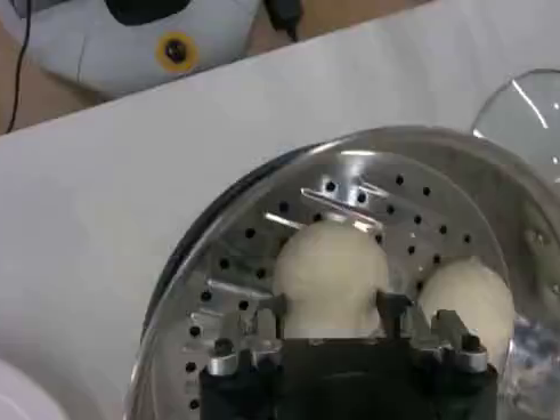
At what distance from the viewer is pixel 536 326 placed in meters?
0.273

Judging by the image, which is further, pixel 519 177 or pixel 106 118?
pixel 106 118

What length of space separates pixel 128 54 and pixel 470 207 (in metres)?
0.790

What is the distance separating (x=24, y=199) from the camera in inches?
13.79

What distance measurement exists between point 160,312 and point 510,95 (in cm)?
48.0

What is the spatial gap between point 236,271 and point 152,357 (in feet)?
0.223

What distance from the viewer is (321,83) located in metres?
0.406

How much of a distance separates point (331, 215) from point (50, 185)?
10.16 inches

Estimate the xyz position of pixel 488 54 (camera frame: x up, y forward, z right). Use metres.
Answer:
(0.196, 0.451, 0.262)

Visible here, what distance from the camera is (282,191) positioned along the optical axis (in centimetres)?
24.8

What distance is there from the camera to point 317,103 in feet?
1.335

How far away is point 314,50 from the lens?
1.327 ft

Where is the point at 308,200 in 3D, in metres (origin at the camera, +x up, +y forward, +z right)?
(0.006, 0.253, 0.020)

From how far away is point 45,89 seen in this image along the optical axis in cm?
98.2

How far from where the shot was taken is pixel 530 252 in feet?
0.878

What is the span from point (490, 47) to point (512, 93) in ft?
0.210

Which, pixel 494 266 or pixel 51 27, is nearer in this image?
pixel 494 266

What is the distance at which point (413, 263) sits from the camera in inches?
10.80

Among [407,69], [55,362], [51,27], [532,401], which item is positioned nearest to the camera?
[532,401]

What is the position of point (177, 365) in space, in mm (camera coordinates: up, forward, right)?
(-95, 236, -62)

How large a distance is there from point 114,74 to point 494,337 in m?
0.877

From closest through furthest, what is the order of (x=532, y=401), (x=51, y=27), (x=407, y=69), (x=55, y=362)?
(x=532, y=401)
(x=55, y=362)
(x=407, y=69)
(x=51, y=27)
